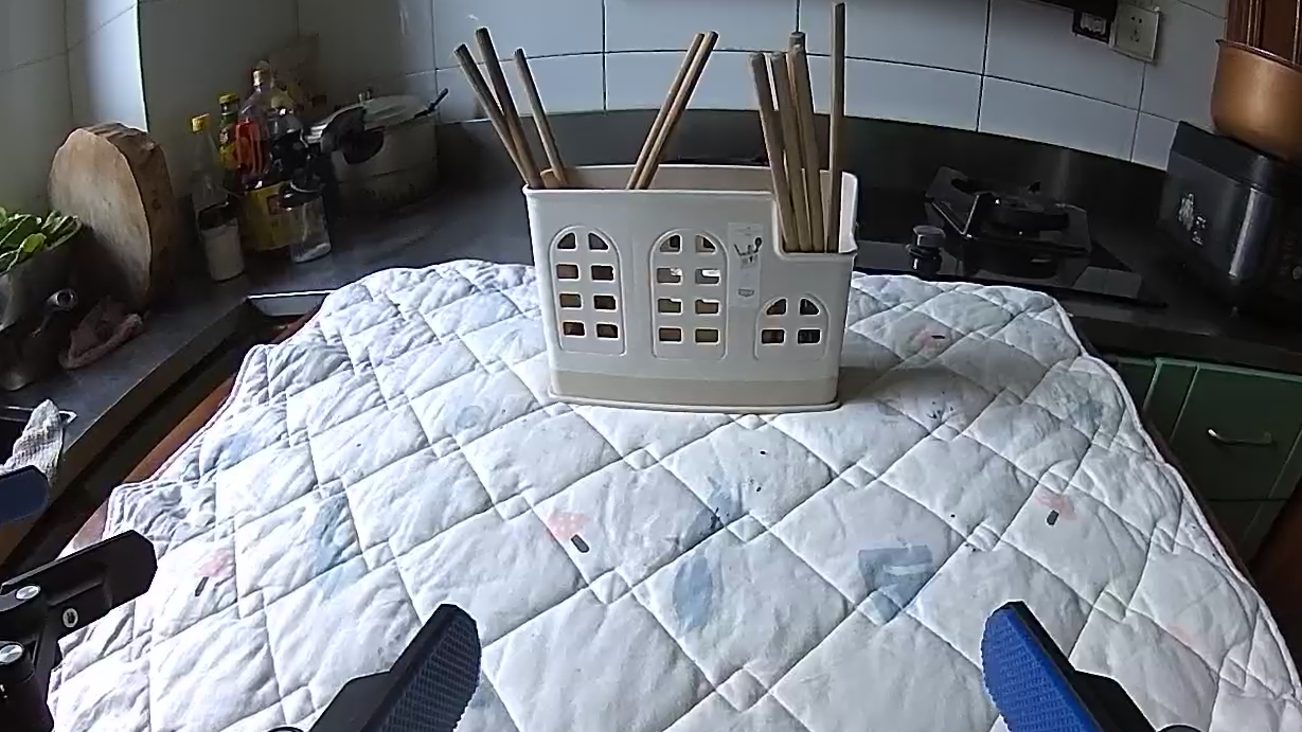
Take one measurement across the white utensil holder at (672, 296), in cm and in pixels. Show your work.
Real size ≈ 18.7 cm
Edges: (540, 281), (848, 294)
Size in pixels = √((848 − 540)² + (294 − 281)²) = 308 px
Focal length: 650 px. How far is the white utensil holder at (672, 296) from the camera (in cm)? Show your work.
Distance from the camera = focal length × real size / size in pixels = 650 × 18.7 / 308 = 39.5 cm
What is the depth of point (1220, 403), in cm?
67.1
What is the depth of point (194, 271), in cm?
75.3
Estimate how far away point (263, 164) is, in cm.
72.2
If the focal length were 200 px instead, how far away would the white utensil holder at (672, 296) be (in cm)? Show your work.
Distance from the camera = focal length × real size / size in pixels = 200 × 18.7 / 308 = 12.1 cm
